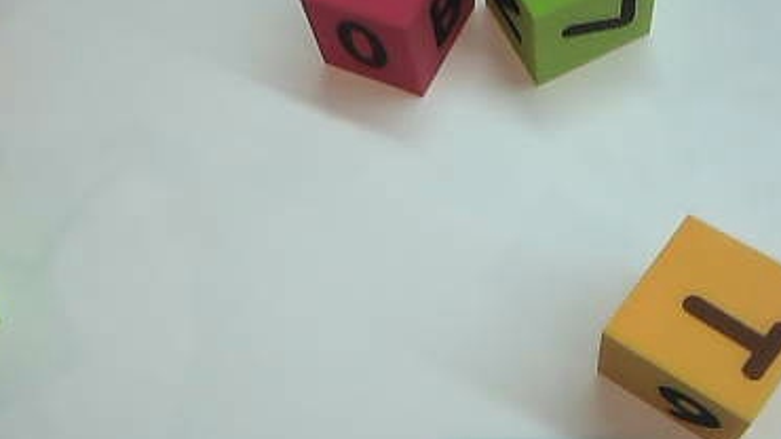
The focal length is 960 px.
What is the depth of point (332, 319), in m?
0.387
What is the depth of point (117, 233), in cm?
42.9
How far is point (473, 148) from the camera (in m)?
0.400
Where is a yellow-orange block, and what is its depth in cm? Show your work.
Pixel: (710, 330)
Opposite edges: (657, 408), (760, 254)
Size in the image = √((760 - 657)² + (408 - 254)²) = 185 px
Physical size ≈ 6.3 cm
Depth = focal length × physical size / size in the image = 960 × 6.3 / 185 = 32.7 cm
